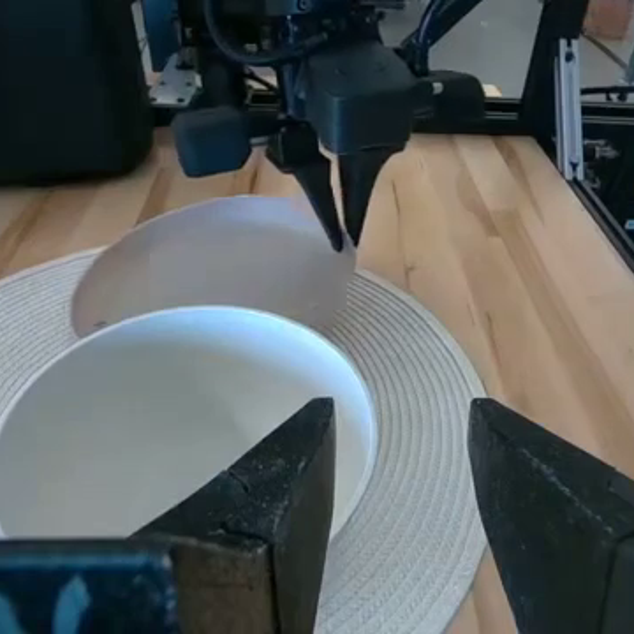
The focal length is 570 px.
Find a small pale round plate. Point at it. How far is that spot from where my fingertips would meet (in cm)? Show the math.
Where the fingertips would meet: at (405, 422), depth: about 11.0 cm
Small pale round plate: at (215, 268), depth: about 43.0 cm
Ahead = object depth - fingertip depth = 43.0 - 11.0 = 32.0 cm
Right of the fingertips: about -11.3 cm
Down from the fingertips: about -6.0 cm
Straight-line distance = sqrt(ahead^2 + right^2 + down^2) = sqrt(32.0^2 + (-11.3)^2 + (-6.0)^2) = 34.5 cm
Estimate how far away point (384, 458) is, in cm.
30.4
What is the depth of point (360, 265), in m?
0.452
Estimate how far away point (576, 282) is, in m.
0.448
